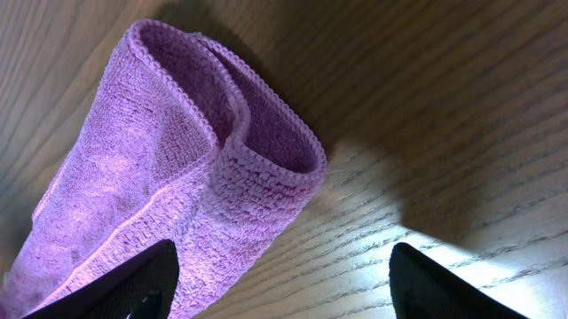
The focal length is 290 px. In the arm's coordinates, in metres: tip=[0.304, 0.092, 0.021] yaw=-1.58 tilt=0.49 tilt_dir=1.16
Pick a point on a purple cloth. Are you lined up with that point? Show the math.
Purple cloth: pixel (192, 168)
Where the gripper would land: (316, 221)
Error right in the picture: about -0.045 m
Error up in the picture: about 0.024 m
Picture right, in the arm's axes = (cos(yaw), sin(yaw)) = (cos(-1.58), sin(-1.58)) = (-0.009, -1.000)
Picture up, in the arm's axes = (-sin(yaw), cos(yaw)) = (1.000, -0.009)
Move = error right * picture right + error up * picture up = -0.045 * (-0.009, -1.000) + 0.024 * (1.000, -0.009) = (0.024, 0.045) m
Goal = tip + move = (0.304, 0.092) + (0.024, 0.045) = (0.328, 0.137) m
Distance to move = sqrt(0.024^2 + 0.045^2) = 0.051 m
Lined up (within 0.02 m)? 0.051 >= 0.02, so no
